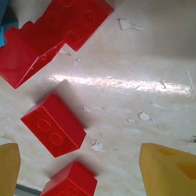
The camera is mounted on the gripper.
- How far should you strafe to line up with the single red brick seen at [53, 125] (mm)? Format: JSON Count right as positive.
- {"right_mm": -21}
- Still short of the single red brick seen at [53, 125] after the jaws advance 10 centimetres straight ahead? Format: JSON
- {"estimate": false}
